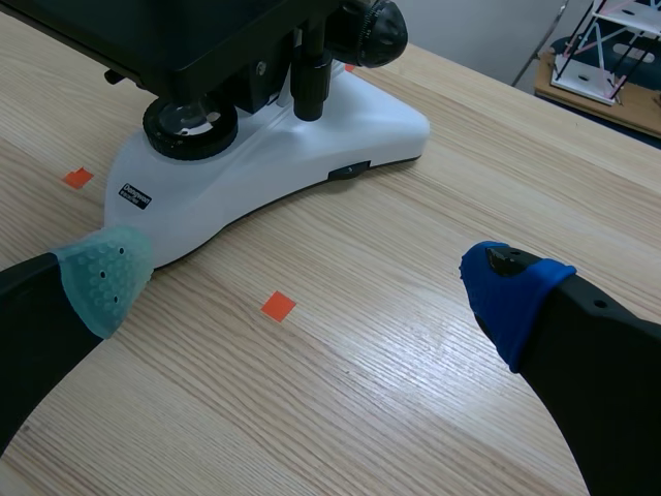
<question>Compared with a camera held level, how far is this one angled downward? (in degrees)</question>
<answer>around 58 deg</answer>
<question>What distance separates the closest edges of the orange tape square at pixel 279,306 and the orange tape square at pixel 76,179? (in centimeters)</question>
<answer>around 19.7 cm</answer>
